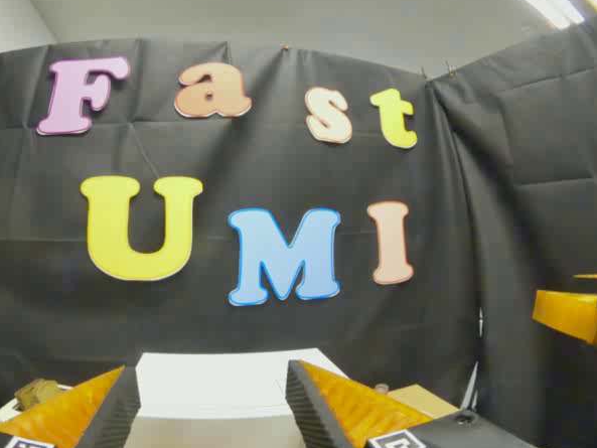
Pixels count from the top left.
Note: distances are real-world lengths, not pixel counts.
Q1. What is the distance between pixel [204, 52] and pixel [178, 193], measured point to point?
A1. 0.684 metres

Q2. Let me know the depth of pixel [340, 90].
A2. Roughly 1.227 metres from the viewpoint.

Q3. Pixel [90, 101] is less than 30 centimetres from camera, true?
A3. no

